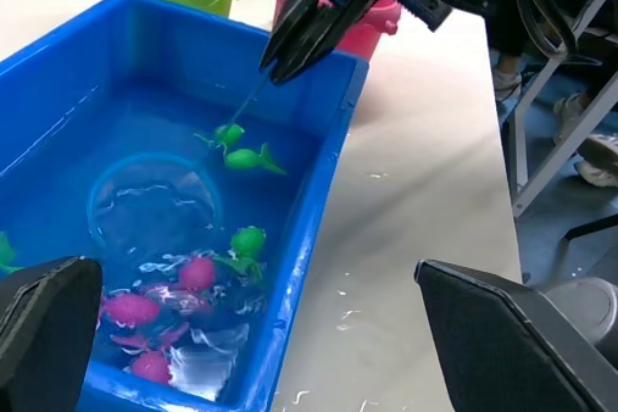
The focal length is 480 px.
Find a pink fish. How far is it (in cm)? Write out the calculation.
Position in the image: (127, 309)
Edges: (126, 326), (133, 294)
Size in pixels = √((133 - 126)² + (326 - 294)²) = 33 px
Real size ≈ 1.6 cm
Depth = focal length · real size / size in pixels = 480 · 1.6 / 33 = 23.3 cm
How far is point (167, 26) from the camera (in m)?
0.36
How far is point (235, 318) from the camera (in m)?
0.25
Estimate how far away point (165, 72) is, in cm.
38.1
